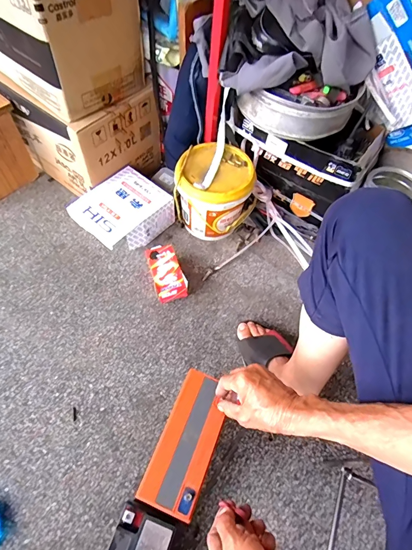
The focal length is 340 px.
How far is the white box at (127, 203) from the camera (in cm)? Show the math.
Edge pixels: (91, 234), (161, 188)
Real size ≈ 20.2 cm
Size in the image = √((161 - 91)² + (234 - 188)²) = 84 px
Depth = focal length · real size / size in the image = 340 · 20.2 / 84 = 81.8 cm
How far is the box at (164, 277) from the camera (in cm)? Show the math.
Edge pixels: (159, 245), (175, 300)
Real size ≈ 12.7 cm
Size in the image = √((175 - 159)² + (300 - 245)²) = 57 px
Depth = focal length · real size / size in the image = 340 · 12.7 / 57 = 75.8 cm
